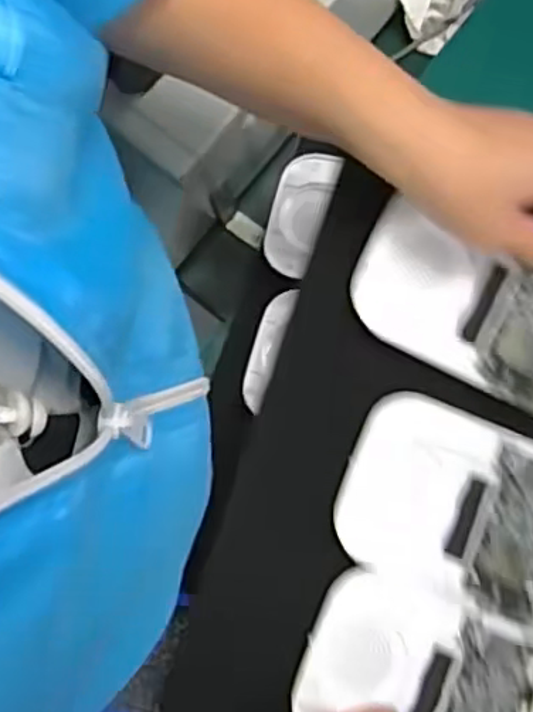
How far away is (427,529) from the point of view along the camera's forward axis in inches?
18.44

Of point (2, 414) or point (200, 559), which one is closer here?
point (2, 414)

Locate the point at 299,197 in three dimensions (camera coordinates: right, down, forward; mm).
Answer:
(25, -120, 596)

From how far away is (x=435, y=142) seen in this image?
0.38 metres

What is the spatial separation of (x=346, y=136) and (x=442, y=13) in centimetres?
37.9

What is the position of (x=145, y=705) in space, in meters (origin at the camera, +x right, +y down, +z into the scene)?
(-0.083, 0.240, 0.570)

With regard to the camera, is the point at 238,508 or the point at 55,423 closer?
the point at 55,423

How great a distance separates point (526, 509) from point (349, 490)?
111mm

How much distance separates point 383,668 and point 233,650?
0.476ft

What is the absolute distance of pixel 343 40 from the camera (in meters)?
0.36

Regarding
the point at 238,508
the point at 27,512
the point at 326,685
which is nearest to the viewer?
the point at 27,512

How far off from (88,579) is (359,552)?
228 millimetres

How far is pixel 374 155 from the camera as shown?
38.7 centimetres

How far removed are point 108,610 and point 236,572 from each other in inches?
12.80

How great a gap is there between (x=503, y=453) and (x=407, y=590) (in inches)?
3.86

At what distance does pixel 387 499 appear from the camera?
46.2 cm

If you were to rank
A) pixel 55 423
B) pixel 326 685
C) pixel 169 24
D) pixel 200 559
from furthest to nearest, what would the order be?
pixel 200 559, pixel 326 685, pixel 169 24, pixel 55 423

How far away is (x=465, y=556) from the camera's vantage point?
47.7 centimetres

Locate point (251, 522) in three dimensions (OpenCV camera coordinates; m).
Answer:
(-0.011, 0.124, 0.606)

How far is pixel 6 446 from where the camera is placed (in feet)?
0.74

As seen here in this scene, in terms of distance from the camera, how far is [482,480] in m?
0.48

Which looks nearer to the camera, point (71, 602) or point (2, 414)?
point (2, 414)

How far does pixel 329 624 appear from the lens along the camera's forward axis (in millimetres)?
451
